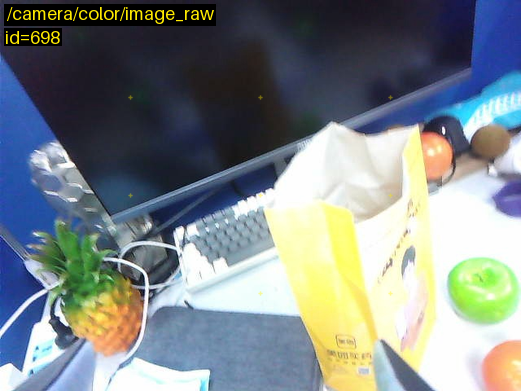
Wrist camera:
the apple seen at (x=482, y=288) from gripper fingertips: 17.1 in
